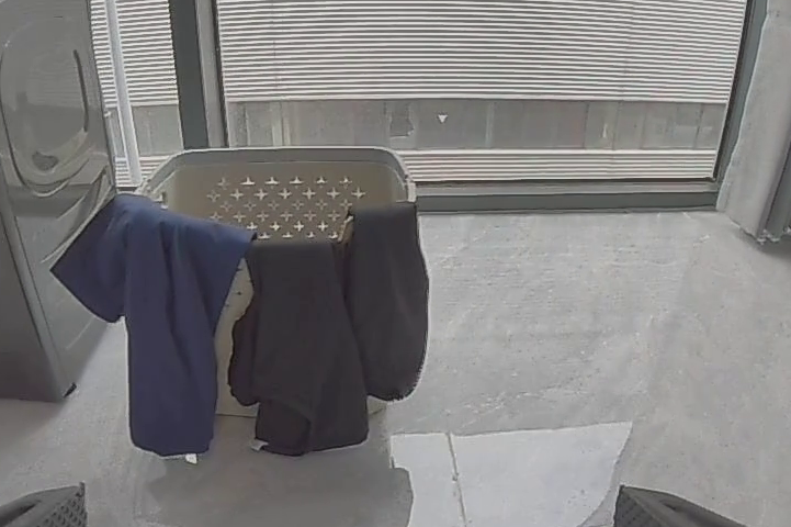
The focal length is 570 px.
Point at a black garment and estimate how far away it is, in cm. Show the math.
Pixel: (382, 275)
Opposite edges: (346, 301), (427, 301)
Apparent span = 427 - 346 = 81 px
True span: about 10.3 cm
Depth = focal length * true span / apparent span = 570 * 10.3 / 81 = 72.5 cm
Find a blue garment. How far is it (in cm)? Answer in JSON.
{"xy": [155, 269], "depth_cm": 66.5}
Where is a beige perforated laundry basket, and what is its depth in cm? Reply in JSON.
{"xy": [280, 192], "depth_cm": 93.1}
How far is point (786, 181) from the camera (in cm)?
118.4
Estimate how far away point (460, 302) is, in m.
1.108
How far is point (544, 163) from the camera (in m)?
1.510
